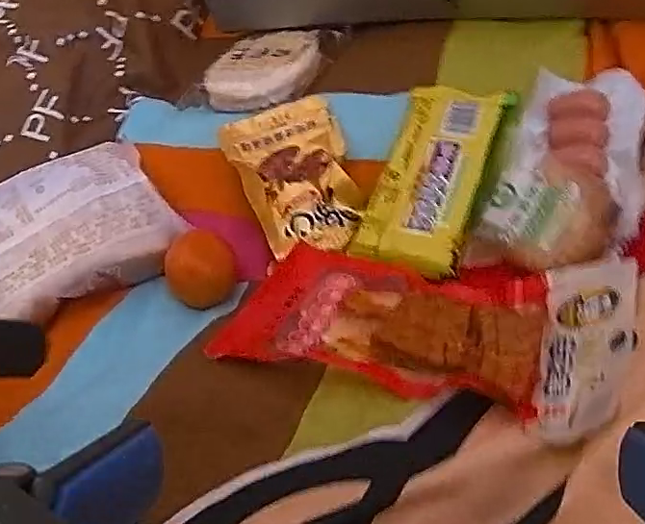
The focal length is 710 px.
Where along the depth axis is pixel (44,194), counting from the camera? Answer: Approximately 36 cm
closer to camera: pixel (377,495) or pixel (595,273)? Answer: Pixel (377,495)
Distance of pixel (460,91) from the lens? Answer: Approximately 36 cm
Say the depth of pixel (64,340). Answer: Approximately 33 cm
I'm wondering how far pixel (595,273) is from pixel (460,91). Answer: Approximately 14 cm
